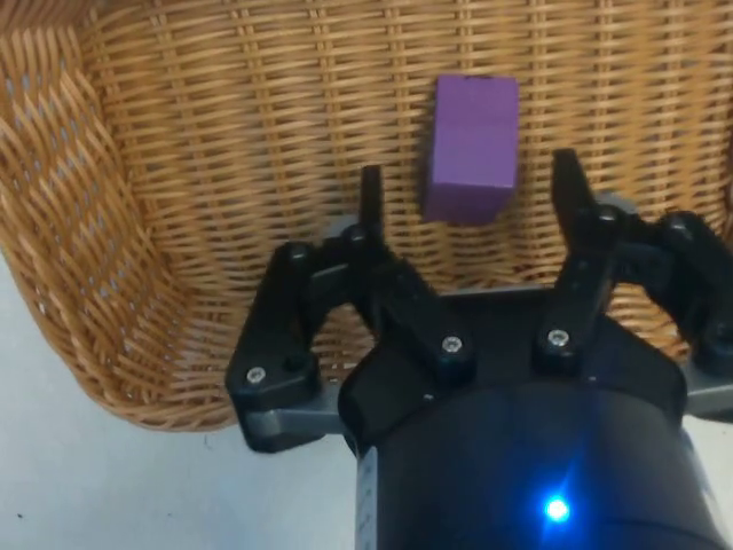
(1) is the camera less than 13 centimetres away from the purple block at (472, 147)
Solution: No.
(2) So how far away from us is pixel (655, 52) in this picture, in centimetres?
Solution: About 25.7 centimetres.
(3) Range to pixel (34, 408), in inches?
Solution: About 14.5 inches.
